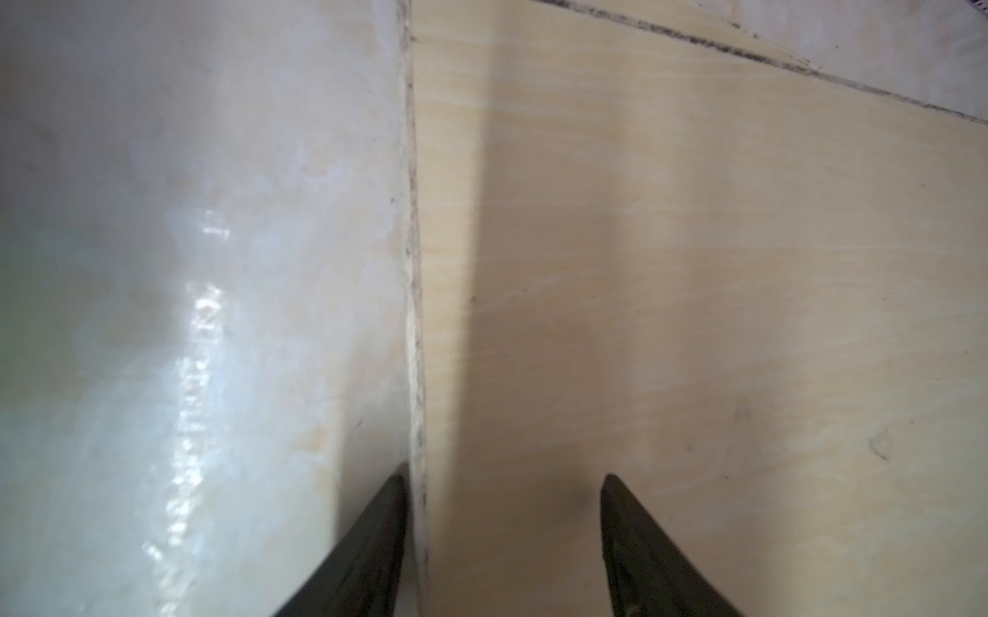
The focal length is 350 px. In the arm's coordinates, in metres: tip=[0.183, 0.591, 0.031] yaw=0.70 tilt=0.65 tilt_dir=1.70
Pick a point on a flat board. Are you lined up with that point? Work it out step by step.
Flat board: at (695, 267)
Spot straight below the gripper: (485, 483)
Offset right in the image ≈ 0.081 m
Offset up in the image ≈ 0.067 m
Image right, in the arm's axes = (cos(yaw), sin(yaw)) = (cos(0.70), sin(0.70)) = (0.765, 0.644)
Image up, in the arm's axes = (-sin(yaw), cos(yaw)) = (-0.644, 0.765)
Move = offset right * image right + offset up * image up = 0.081 * (0.765, 0.644) + 0.067 * (-0.644, 0.765) = (0.019, 0.103) m
Goal = tip + move = (0.183, 0.591) + (0.019, 0.103) = (0.202, 0.694) m
Length of the move = sqrt(0.019^2 + 0.103^2) = 0.105 m
Lined up (within 0.02 m)? 0.105 >= 0.02, so no
